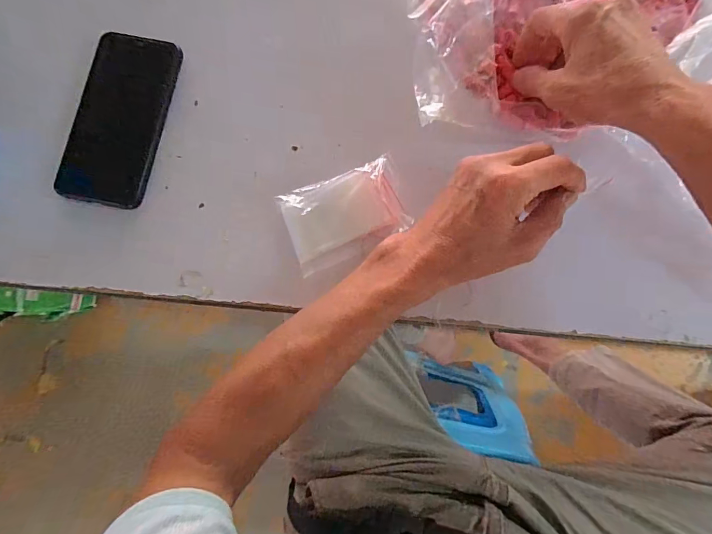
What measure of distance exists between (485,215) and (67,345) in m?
1.255

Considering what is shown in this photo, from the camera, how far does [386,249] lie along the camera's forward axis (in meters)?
0.299

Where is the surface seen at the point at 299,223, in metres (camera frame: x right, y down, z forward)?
(-0.047, -0.038, 0.337)

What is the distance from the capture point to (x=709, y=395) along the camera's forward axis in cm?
98.3

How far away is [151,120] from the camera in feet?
1.187

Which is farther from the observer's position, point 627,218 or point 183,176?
point 183,176

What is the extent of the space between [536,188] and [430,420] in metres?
0.342

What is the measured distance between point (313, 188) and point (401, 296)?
0.414 ft

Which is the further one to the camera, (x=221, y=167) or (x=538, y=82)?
(x=221, y=167)

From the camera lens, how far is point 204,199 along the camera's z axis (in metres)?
0.360

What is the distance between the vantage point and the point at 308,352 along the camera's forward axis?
288 mm

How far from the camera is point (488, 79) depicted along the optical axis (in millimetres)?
325

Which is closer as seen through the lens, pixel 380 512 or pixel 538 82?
pixel 538 82

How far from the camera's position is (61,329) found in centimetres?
116.2

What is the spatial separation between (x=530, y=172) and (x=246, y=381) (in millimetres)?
246

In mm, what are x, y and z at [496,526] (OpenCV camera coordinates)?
(130, 237, 365)

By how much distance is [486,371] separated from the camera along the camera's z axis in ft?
3.306

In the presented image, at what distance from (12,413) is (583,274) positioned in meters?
1.412

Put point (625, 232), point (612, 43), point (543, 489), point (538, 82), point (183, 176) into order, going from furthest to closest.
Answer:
point (543, 489), point (183, 176), point (625, 232), point (538, 82), point (612, 43)

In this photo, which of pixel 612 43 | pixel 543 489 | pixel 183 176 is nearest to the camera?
pixel 612 43

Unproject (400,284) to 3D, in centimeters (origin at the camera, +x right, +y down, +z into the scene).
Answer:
(3.3, 1.2, 27.7)

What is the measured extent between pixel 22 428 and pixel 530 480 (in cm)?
133.3

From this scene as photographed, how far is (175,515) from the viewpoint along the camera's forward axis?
0.253 metres
